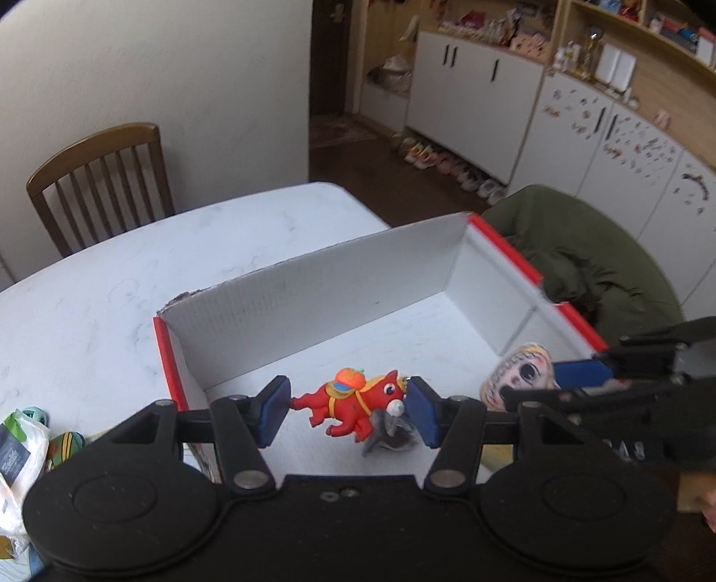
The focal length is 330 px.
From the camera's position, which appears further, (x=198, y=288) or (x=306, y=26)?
(x=306, y=26)

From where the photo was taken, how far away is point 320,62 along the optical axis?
7.449 ft

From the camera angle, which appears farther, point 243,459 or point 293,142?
point 293,142

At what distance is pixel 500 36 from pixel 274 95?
1.654 meters

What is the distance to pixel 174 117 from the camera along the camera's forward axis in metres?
0.830

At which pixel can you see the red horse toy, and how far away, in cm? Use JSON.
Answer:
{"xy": [353, 405], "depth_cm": 14.6}

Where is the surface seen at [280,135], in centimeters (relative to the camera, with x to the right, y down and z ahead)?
(-26.3, -62.6, 110.2)

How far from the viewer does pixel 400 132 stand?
7.754ft

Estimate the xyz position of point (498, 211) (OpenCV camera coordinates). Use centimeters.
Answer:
(30.6, -19.4, 63.0)

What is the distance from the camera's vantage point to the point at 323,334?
1.009 feet

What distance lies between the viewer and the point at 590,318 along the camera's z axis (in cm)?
54.0

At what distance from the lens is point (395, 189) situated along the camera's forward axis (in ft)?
6.443

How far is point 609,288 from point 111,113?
1343 mm

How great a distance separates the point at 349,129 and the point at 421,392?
112.53 inches

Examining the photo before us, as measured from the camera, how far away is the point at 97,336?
0.964 ft

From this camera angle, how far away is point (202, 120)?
2.941 ft

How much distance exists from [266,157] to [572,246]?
105.7 cm

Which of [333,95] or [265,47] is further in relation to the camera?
[333,95]

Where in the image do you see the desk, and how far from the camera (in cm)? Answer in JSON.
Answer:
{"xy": [112, 276], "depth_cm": 35.1}
